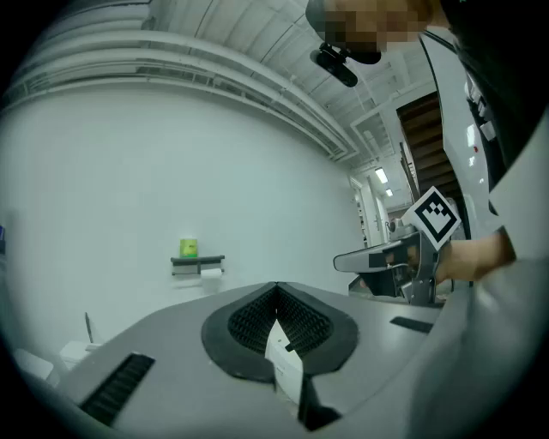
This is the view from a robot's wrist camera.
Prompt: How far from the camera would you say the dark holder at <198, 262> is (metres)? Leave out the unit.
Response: 0.630

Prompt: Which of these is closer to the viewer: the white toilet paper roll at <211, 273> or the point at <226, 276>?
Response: white toilet paper roll at <211, 273>

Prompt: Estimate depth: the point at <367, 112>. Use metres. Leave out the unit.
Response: 1.289

